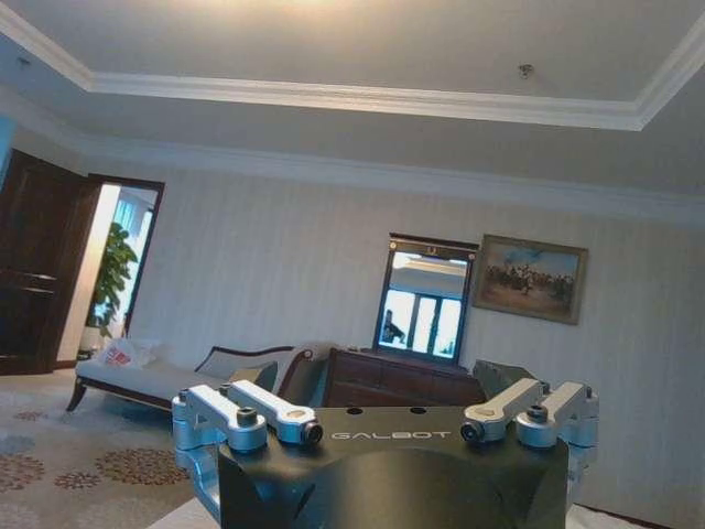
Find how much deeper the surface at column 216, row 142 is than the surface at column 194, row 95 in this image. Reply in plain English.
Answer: My estimate is 82 centimetres.
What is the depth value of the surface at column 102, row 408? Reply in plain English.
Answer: Roughly 347 centimetres.
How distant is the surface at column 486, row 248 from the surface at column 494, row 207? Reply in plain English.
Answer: Somewhere around 35 centimetres.
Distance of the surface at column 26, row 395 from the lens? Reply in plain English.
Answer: Maybe 341 centimetres.
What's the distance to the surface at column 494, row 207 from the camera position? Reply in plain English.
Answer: Close to 358 centimetres.
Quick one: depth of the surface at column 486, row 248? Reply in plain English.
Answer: The camera is 354 centimetres from the surface at column 486, row 248.
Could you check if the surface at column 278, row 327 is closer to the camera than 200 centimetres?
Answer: No.
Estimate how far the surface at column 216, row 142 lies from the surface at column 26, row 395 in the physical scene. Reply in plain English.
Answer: They're about 260 centimetres apart.
